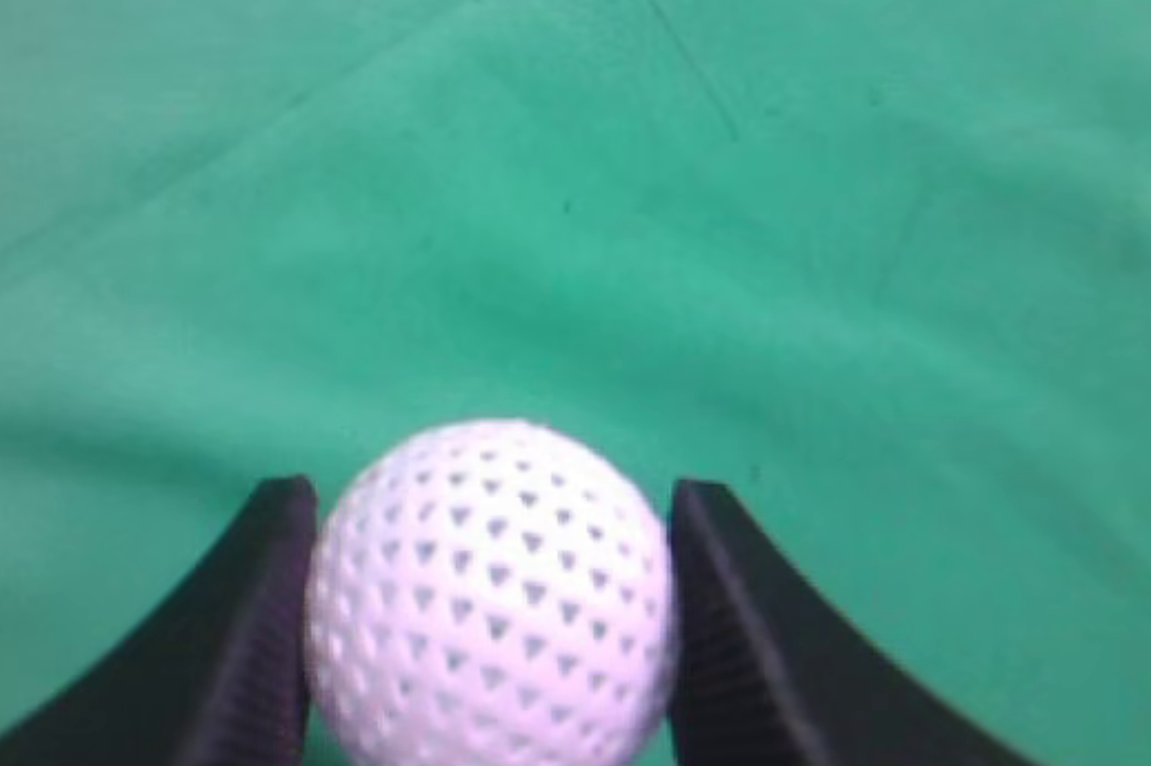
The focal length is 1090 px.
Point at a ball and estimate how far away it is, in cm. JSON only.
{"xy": [492, 636], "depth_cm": 9.9}
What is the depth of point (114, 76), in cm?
18.9
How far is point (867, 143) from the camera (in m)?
0.215
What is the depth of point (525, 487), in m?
0.105
